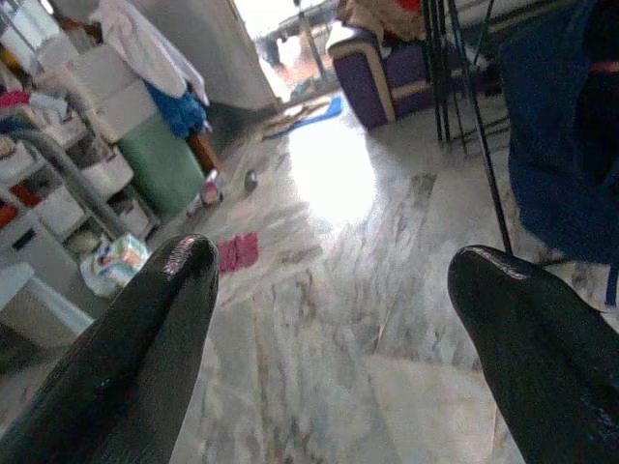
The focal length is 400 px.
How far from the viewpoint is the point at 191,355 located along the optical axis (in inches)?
3.25

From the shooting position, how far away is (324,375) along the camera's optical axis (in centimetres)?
104.2

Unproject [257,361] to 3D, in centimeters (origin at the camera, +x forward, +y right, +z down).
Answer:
(116.7, -16.4, 38.3)

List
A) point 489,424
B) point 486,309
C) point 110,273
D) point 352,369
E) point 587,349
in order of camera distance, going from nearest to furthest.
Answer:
1. point 587,349
2. point 486,309
3. point 489,424
4. point 352,369
5. point 110,273

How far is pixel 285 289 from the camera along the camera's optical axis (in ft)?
4.490

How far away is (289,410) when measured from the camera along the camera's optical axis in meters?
1.002

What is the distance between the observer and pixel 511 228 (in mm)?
1199

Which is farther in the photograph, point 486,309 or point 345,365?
point 345,365

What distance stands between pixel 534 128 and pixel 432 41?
0.796 metres

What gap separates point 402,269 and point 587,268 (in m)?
0.479

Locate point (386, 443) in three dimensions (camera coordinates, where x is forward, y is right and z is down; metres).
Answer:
(0.855, 0.159, 0.460)

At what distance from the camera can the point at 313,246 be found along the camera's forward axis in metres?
1.497

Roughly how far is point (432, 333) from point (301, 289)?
1.566 ft

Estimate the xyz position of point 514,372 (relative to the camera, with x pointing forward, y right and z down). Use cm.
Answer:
(7.7, 3.9, 2.7)

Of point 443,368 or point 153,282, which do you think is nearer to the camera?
point 153,282

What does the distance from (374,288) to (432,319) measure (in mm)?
218

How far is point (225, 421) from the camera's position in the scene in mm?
1047

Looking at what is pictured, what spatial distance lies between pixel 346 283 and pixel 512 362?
1.210 meters

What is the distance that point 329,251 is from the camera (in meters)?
1.435

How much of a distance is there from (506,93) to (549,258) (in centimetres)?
63.9

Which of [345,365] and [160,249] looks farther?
[345,365]

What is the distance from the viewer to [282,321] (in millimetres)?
1255

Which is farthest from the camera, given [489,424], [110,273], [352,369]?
[110,273]
